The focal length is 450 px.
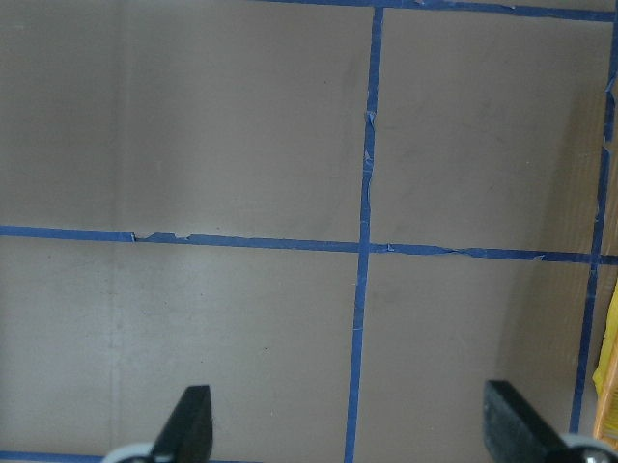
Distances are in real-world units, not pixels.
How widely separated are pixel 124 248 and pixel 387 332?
27.9cm

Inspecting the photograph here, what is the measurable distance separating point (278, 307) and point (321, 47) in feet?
0.850

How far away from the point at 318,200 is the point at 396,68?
14.8 cm

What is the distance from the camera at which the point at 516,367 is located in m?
0.463

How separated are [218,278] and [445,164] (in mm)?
253

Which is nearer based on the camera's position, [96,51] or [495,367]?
[96,51]

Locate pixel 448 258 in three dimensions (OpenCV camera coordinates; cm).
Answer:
(13.5, 3.1, 45.1)

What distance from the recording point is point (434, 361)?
0.461 meters

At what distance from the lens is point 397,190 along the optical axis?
444 millimetres

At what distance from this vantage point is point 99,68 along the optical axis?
0.428m

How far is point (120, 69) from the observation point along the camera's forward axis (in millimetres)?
428

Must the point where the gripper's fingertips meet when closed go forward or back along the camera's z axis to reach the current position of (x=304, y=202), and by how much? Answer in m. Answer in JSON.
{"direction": "forward", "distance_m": 0.284}

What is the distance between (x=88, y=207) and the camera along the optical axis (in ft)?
1.444

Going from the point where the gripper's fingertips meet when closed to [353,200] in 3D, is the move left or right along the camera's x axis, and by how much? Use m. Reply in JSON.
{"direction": "right", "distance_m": 0.028}

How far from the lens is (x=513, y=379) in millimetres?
464

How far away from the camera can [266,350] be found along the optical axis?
1.499ft

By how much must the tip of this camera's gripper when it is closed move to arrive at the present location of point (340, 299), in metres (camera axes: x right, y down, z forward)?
(0.015, 0.012, 0.294)

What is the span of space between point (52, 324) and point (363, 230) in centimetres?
32.8

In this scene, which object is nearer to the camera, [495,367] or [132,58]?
[132,58]

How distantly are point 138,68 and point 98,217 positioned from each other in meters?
0.150

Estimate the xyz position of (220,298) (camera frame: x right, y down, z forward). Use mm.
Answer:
(-95, 71, 451)

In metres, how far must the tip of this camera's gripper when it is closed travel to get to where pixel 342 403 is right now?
0.328

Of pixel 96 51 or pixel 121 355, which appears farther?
pixel 121 355

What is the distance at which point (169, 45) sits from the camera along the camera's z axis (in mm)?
427

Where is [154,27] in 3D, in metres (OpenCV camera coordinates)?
(-0.154, -0.192, 0.425)
